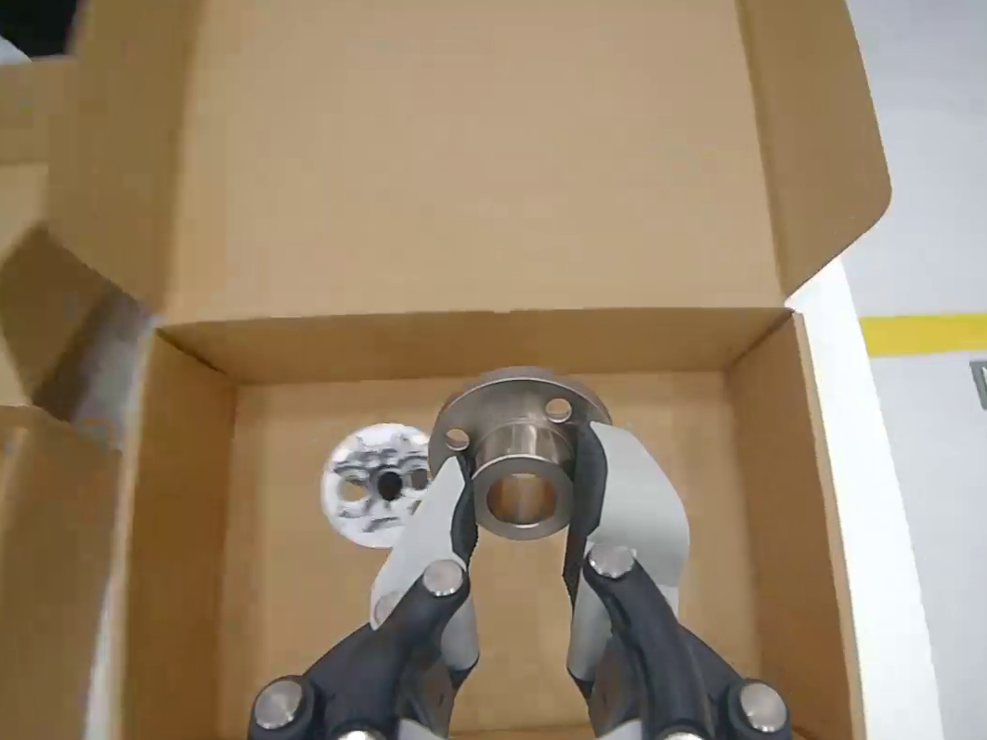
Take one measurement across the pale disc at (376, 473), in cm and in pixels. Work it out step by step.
Actual size ≈ 5.6 cm
Edge pixels: (342, 536), (404, 425)
Size in pixels = sqrt((404 - 342)^2 + (536 - 425)^2) = 127 px
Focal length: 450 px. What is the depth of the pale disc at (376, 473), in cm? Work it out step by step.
Depth = focal length * actual size / size in pixels = 450 * 5.6 / 127 = 19.8 cm
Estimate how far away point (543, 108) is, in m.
0.238
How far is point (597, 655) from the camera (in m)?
0.085
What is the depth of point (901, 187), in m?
1.032
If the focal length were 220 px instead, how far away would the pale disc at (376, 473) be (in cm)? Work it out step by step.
Depth = focal length * actual size / size in pixels = 220 * 5.6 / 127 = 9.7 cm
